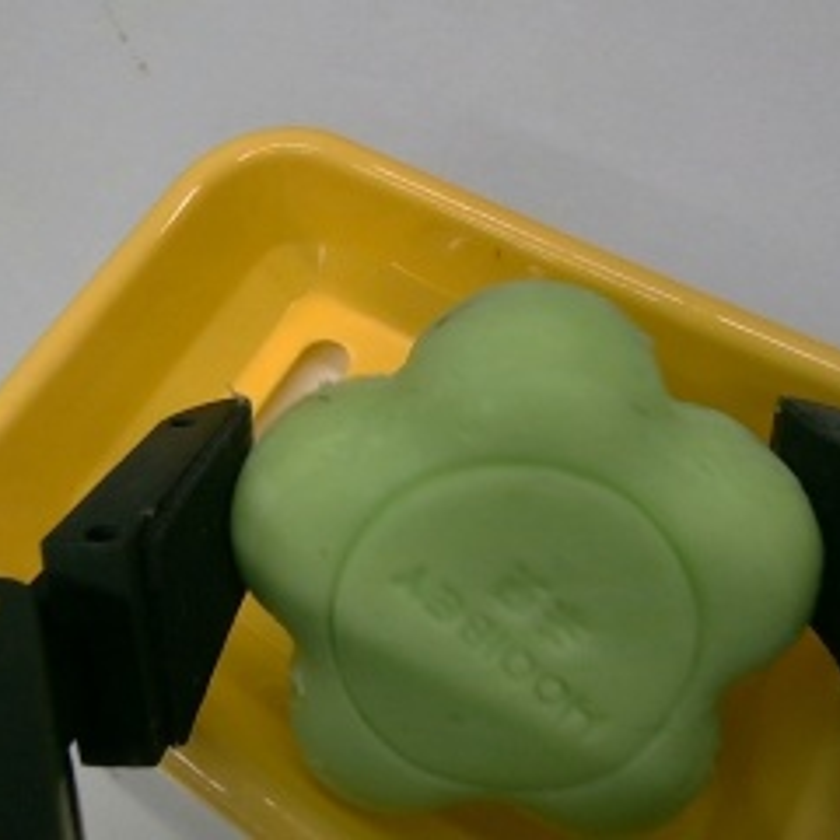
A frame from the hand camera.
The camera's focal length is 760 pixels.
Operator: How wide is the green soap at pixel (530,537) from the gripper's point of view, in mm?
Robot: Probably around 52 mm.
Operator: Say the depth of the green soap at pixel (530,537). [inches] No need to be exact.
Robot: Somewhere near 3 in.
